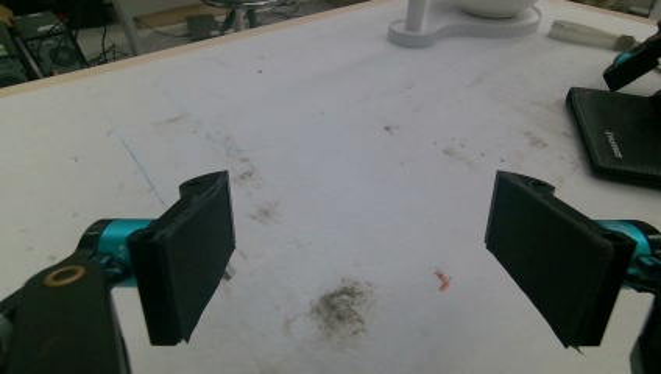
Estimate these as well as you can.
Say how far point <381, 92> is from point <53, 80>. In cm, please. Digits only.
32.2
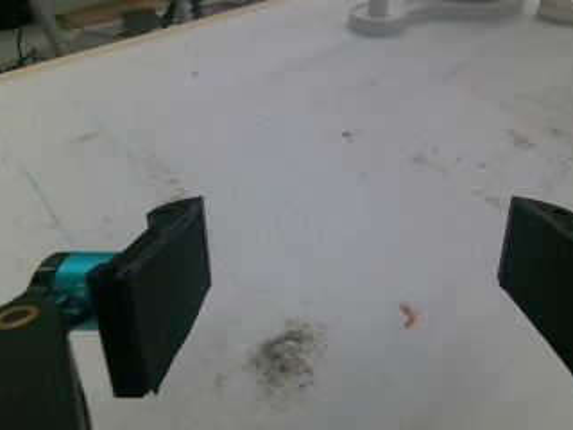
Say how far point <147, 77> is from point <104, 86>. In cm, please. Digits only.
3.4
